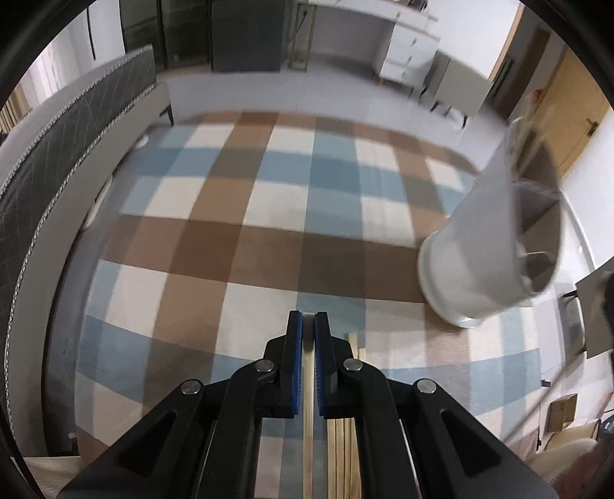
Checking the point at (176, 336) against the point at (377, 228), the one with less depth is the point at (176, 336).
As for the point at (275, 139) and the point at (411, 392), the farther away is the point at (275, 139).
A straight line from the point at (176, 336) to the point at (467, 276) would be 24.9 centimeters long.
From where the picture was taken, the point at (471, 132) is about 128.5 centimeters away.
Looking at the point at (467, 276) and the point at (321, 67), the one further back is the point at (321, 67).
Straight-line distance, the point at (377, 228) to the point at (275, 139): 19.3 centimeters.
